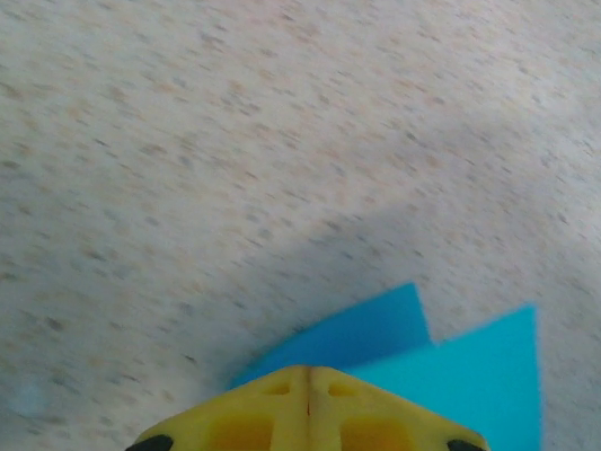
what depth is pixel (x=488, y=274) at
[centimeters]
About 20.5 centimeters from the camera.
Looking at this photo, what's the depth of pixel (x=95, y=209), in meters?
Pixel (x=95, y=209) sits about 0.128 meters away.
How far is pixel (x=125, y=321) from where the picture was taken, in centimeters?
12.8 centimeters or so.
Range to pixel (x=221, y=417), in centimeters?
That's 7.1 centimeters.
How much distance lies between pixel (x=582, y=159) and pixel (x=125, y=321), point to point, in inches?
10.4 inches
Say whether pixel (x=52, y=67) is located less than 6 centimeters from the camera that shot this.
Nope.
